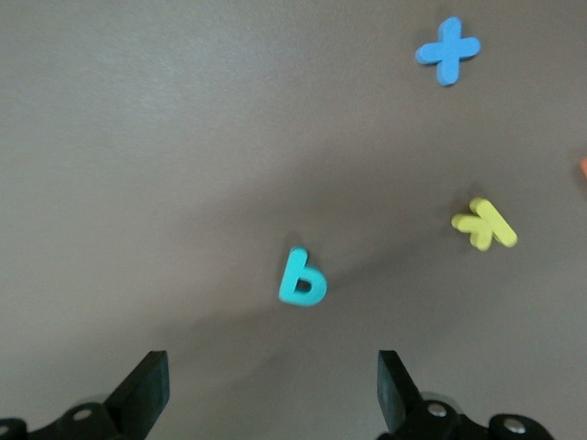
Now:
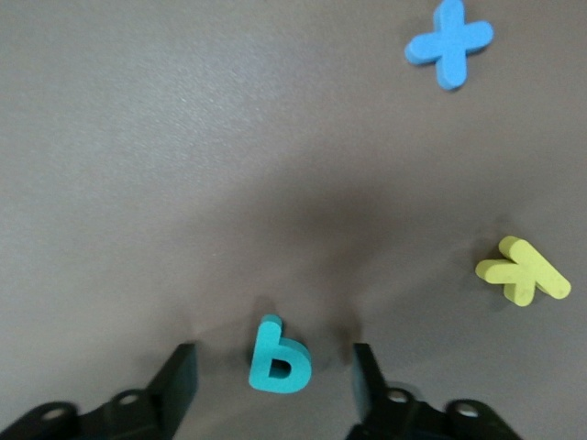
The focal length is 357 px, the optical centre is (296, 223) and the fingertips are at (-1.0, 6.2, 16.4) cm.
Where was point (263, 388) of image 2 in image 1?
[289, 301]
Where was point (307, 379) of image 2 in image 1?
[323, 295]
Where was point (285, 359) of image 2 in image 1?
[308, 279]
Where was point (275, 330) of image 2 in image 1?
[302, 257]
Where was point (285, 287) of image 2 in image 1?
[310, 225]
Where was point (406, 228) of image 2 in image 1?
[404, 188]
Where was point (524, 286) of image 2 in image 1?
[484, 235]
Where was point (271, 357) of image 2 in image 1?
[297, 278]
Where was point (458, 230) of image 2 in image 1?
[441, 192]
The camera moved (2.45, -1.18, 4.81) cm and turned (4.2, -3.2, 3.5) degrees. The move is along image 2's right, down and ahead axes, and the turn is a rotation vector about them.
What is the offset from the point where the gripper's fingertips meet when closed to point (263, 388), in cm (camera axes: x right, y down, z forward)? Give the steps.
In image 1: (289, 301)
Lens distortion: small
Without the rotation = (289, 301) rotated by (-4.2, 3.2, -3.5) degrees = (315, 329)
Shift in y = 329 - 388 = -59 px
Pixels from centre = 329 - 223 = 106 px
Depth = (focal length * move down - pixels from centre * move ahead) / shift = (357 * (-1.18) - 106 * 4.81) / (-59) = (-421.26 - 509.86) / (-59) = -931.12 / (-59) = 15.8 cm
Right of the camera = (x - centre x) * depth / focal length = (263 - 296) * 15.8 / 357 = -1.5 cm
Down from the camera = (y - centre y) * depth / focal length = (388 - 223) * 15.8 / 357 = 7.3 cm
Offset = (right, down, depth) - fingertips = (-1.5, 7.3, 15.8) - (-1.0, 6.2, 16.4) = (-0.5, 1.1, -0.6) cm
Between the fingers? maybe
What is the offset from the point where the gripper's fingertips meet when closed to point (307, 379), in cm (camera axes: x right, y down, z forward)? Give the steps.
In image 1: (323, 295)
Lens distortion: small
Without the rotation = (323, 295) rotated by (-4.2, 3.2, -3.5) degrees = (349, 321)
Shift in y = 321 - 379 = -58 px
Pixels from centre = 321 - 223 = 98 px
Depth = (focal length * move down - pixels from centre * move ahead) / shift = (357 * (-1.18) - 98 * 4.81) / (-58) = (-421.26 - 471.38) / (-58) = -892.64 / (-58) = 15.4 cm
Right of the camera = (x - centre x) * depth / focal length = (307 - 296) * 15.4 / 357 = 0.5 cm
Down from the camera = (y - centre y) * depth / focal length = (379 - 223) * 15.4 / 357 = 6.7 cm
Offset = (right, down, depth) - fingertips = (0.5, 6.7, 15.4) - (-1.0, 6.2, 16.4) = (1.5, 0.5, -1.0) cm
Between the fingers? yes
